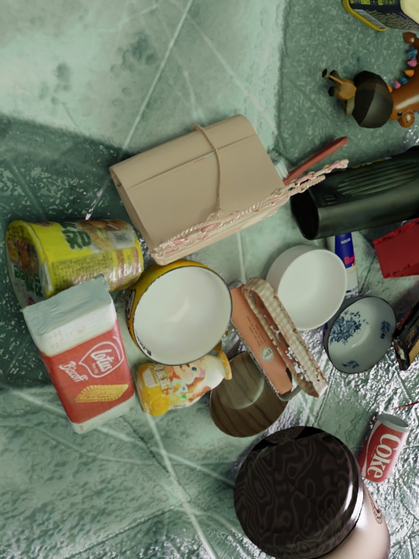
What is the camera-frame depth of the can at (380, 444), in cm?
107.7
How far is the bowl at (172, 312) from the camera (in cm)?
78.5
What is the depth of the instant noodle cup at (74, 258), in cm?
69.9
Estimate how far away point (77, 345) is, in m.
0.70
